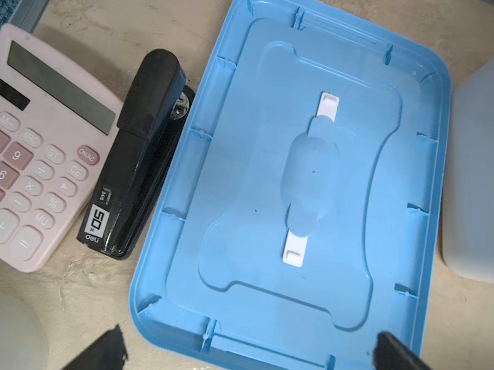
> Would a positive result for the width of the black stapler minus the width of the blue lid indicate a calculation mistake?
Yes
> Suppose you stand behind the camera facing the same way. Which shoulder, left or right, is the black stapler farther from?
Right
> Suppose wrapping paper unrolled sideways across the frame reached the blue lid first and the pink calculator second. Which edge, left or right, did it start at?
Right
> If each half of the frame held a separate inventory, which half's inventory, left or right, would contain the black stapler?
Left
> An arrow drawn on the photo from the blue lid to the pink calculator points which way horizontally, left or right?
Left
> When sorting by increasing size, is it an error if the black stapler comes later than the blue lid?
Yes
